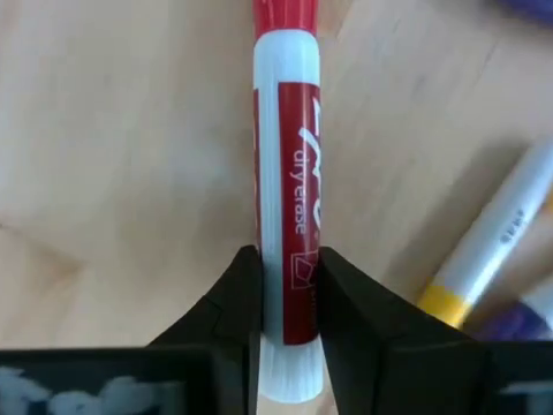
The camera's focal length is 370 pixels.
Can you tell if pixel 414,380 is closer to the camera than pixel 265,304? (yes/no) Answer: yes
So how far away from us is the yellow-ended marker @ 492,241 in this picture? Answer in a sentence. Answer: In camera coordinates, the yellow-ended marker @ 492,241 has a depth of 10.7 cm.
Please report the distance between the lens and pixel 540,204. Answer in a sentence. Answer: The camera is separated from pixel 540,204 by 11.4 cm.
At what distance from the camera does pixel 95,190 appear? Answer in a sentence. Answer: Pixel 95,190 appears at a camera distance of 10.9 cm.
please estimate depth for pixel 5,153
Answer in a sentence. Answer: The distance between the lens and pixel 5,153 is 10.7 cm.
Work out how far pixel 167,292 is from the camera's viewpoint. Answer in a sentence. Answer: In this image, the depth of pixel 167,292 is roughly 11.5 cm.
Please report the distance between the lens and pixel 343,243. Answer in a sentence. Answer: From the viewpoint of this photo, pixel 343,243 is 11.4 cm away.
